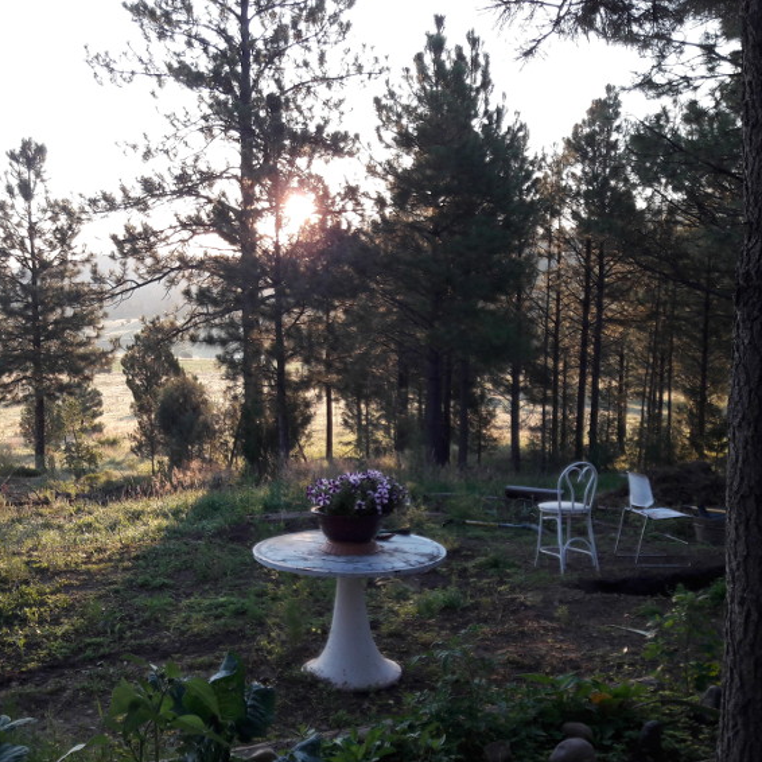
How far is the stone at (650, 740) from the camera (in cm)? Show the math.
Opposite edges: (651, 719), (651, 756)
True size ≈ 16.6 cm
Size in pixels = 756 - 719 = 37 px
Focal length ≈ 980 px
Depth = focal length · true size / size in pixels = 980 · 16.6 / 37 = 439.7 cm
